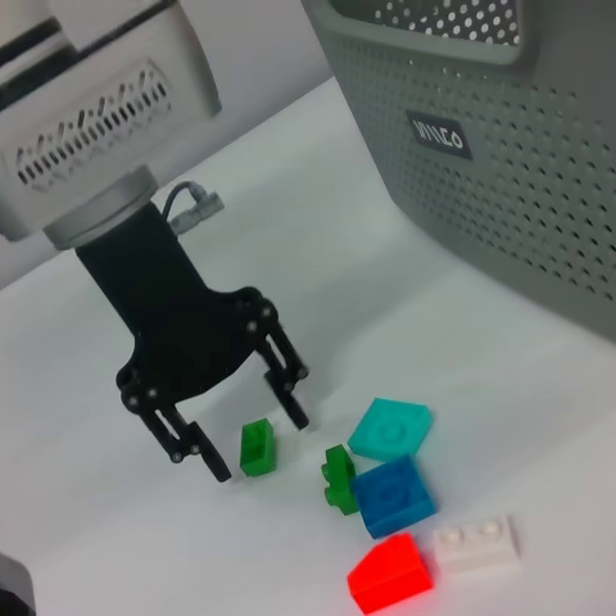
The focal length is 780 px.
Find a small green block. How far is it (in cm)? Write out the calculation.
Pixel: (257, 445)
Opposite edges: (241, 447), (275, 447)
Span in pixels = 275 - 241 = 34 px
True span ~ 1.9 cm
Depth = focal length * true span / span in pixels = 780 * 1.9 / 34 = 43.6 cm
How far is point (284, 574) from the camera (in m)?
0.365
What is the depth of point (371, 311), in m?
0.488
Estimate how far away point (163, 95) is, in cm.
28.1
